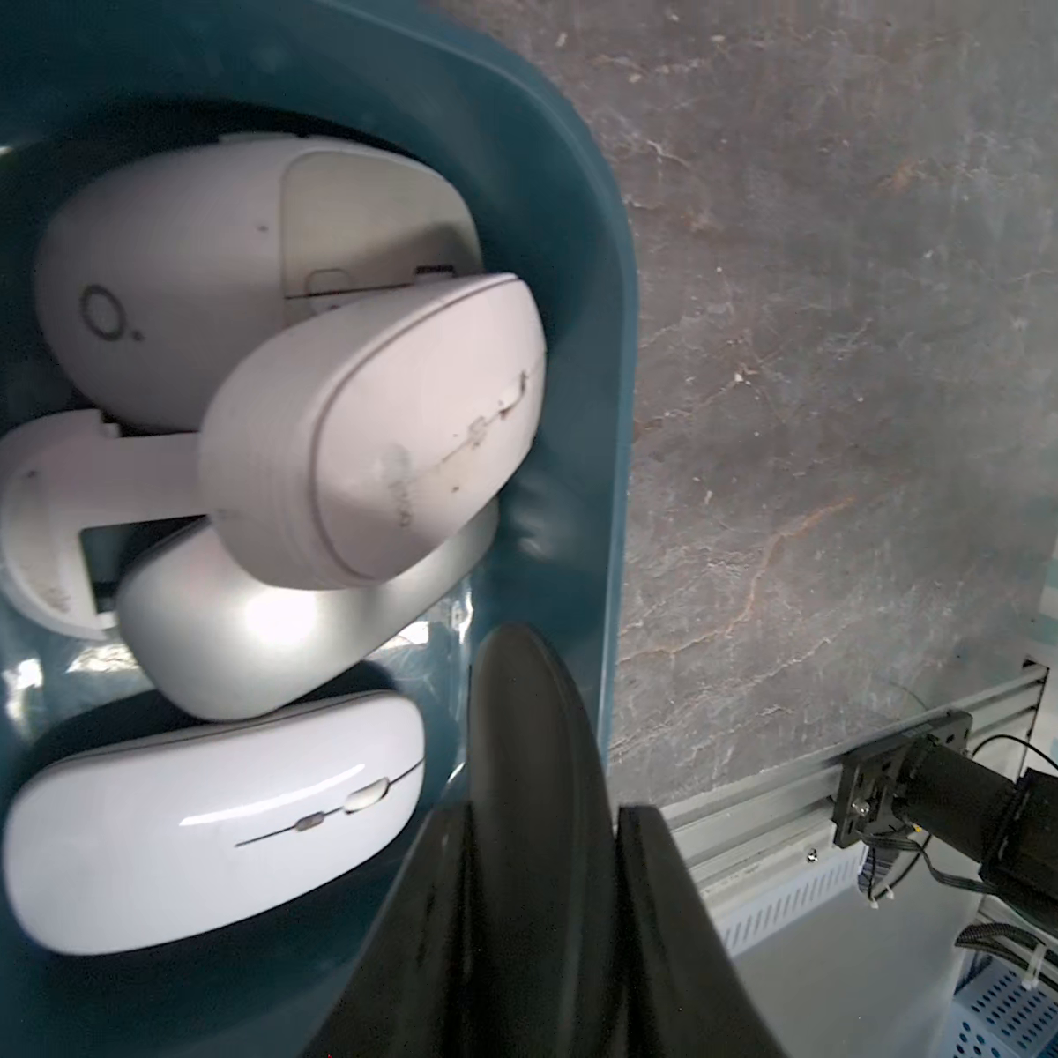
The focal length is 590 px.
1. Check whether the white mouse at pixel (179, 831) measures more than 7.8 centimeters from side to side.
No
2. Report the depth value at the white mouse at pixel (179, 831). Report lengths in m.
0.156
